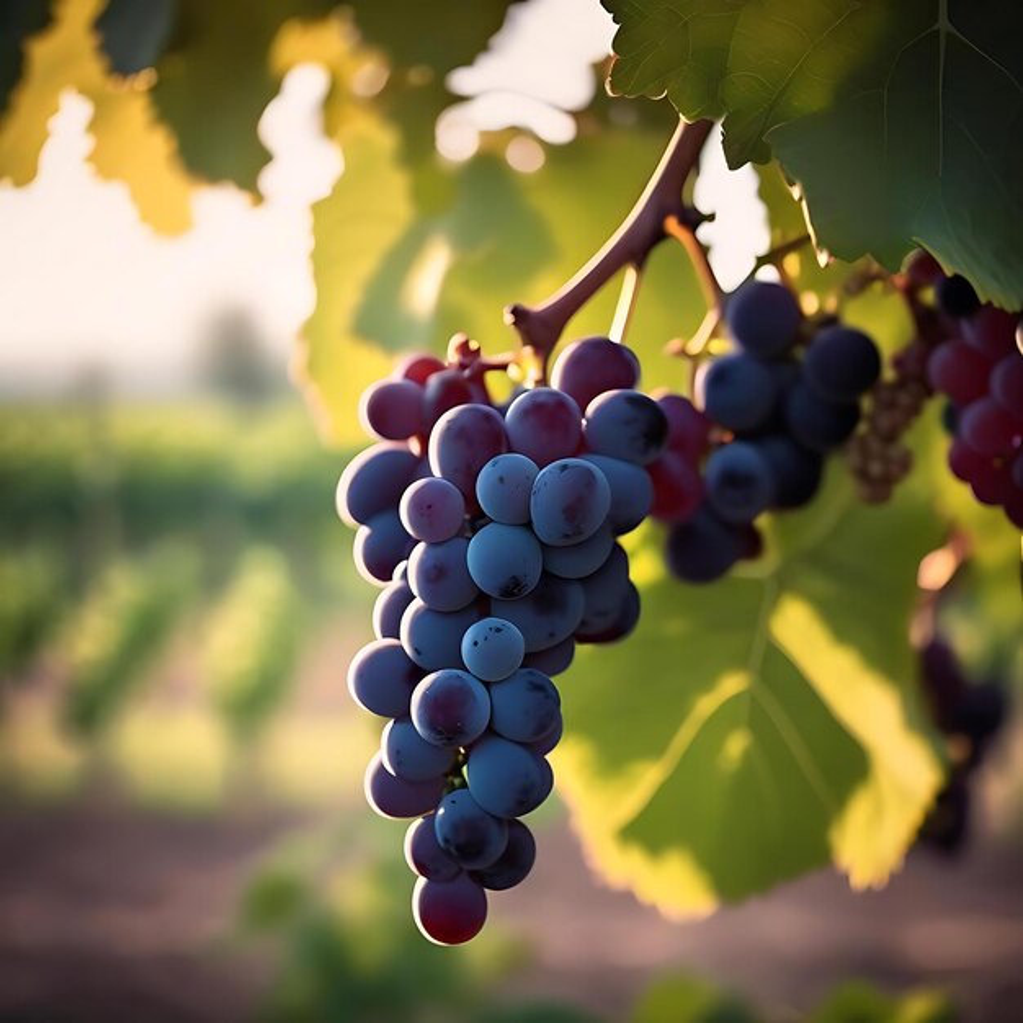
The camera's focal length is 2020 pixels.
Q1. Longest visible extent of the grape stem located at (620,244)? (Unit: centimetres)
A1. ~6.2cm

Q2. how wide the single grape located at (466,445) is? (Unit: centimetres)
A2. ~1.6cm

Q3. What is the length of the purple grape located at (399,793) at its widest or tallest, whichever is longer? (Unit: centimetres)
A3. ~1.4cm

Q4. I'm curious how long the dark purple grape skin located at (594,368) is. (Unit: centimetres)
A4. ~1.8cm

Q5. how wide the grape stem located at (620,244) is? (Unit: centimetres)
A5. ~0.9cm

